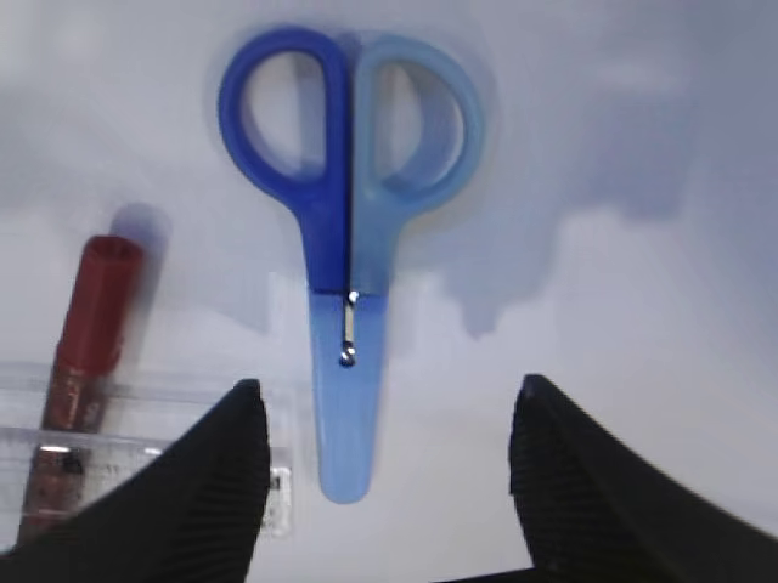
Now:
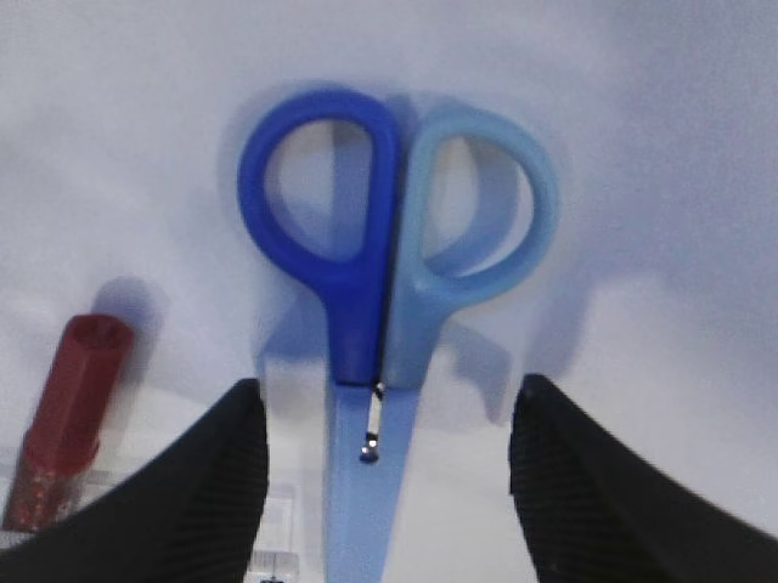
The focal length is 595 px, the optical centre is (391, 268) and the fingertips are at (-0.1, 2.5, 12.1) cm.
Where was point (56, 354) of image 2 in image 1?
[78, 272]
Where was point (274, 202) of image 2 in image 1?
[250, 130]
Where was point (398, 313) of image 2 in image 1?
[358, 226]
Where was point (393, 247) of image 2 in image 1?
[350, 165]
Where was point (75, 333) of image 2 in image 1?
[93, 254]
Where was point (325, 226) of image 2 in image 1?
[294, 151]
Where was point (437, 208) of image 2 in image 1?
[387, 131]
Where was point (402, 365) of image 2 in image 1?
[368, 273]
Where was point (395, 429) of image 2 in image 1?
[368, 331]
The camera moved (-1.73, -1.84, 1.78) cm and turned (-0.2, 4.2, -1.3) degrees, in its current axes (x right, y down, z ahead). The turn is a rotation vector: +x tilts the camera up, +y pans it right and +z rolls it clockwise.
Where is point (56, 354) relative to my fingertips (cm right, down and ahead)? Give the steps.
Same point in image 1: (78, 272)
Lens distortion: small
Corrected for the turn = (78, 272) rotated by (0.2, -4.2, 1.3) degrees = (20, 262)
Parallax in y = 262 - 354 = -92 px
Pixels from centre = 262 - 268 = -6 px
Depth = (focal length * move down - pixels from centre * move ahead) / parallax = (595 * (-1.84) - (-6) * 1.78) / (-92) = (-1094.8 - (-10.68)) / (-92) = -1084.12 / (-92) = 11.8 cm
Right of the camera = (x - centre x) * depth / focal length = (56 - 391) * 11.8 / 595 = -6.6 cm
Down from the camera = (y - centre y) * depth / focal length = (354 - 268) * 11.8 / 595 = 1.7 cm
From the fingertips = (right, down, depth) - fingertips = (-6.6, 1.7, 11.8) - (-0.1, 2.5, 12.1) = (-6.5, -0.8, -0.3) cm
Would closing now pinch that exact spot? no
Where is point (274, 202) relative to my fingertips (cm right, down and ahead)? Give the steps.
Same point in image 1: (250, 130)
Lens distortion: small
Corrected for the turn = (250, 130) rotated by (0.2, -4.2, 1.3) degrees = (206, 121)
Parallax in y = 121 - 202 = -81 px
Pixels from centre = 121 - 268 = -147 px
Depth = (focal length * move down - pixels from centre * move ahead) / parallax = (595 * (-1.84) - (-147) * 1.78) / (-81) = (-1094.8 - (-261.66)) / (-81) = -833.14 / (-81) = 10.3 cm
Right of the camera = (x - centre x) * depth / focal length = (274 - 391) * 10.3 / 595 = -2.0 cm
Down from the camera = (y - centre y) * depth / focal length = (202 - 268) * 10.3 / 595 = -1.1 cm
From the fingertips = (right, down, depth) - fingertips = (-2.0, -1.1, 10.3) - (-0.1, 2.5, 12.1) = (-1.9, -3.6, -1.8) cm
Would closing now pinch that exact spot? no
